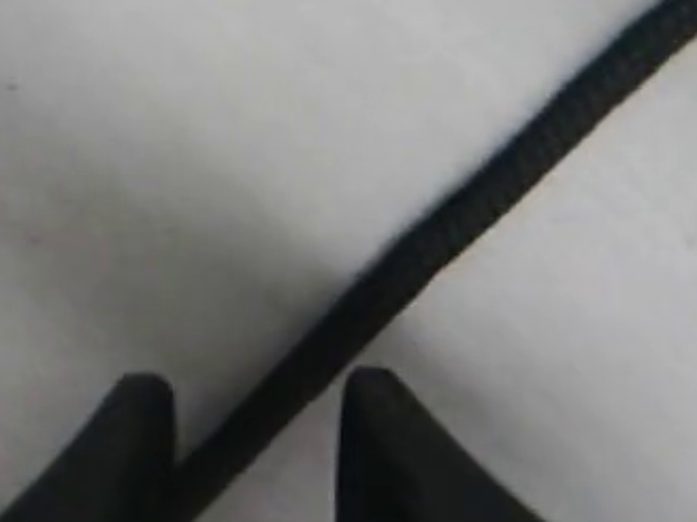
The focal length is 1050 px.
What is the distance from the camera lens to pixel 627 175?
15.1cm

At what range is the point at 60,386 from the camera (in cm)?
14.6

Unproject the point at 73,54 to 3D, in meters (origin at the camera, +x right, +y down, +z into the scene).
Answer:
(-0.038, -0.029, 0.141)

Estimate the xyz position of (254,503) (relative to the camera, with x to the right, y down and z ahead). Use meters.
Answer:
(-0.013, 0.034, 0.150)

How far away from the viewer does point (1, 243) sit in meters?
0.14

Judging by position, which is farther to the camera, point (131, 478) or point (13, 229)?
point (13, 229)

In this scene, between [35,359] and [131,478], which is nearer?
[131,478]

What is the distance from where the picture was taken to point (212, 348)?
0.15 m

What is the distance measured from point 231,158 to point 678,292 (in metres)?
0.07

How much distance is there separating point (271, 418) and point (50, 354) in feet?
0.11

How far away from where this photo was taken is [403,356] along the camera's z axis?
0.15 metres

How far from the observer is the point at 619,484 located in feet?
0.51

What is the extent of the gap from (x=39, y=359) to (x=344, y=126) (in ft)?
0.18

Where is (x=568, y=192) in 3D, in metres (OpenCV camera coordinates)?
(0.030, -0.010, 0.150)

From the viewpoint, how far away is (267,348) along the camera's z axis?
14.8 centimetres

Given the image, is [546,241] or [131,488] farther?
[546,241]

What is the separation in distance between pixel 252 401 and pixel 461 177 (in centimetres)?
4.3

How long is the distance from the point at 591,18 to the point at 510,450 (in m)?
0.06

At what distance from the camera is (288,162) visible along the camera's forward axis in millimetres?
146

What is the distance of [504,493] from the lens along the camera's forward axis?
0.304 ft
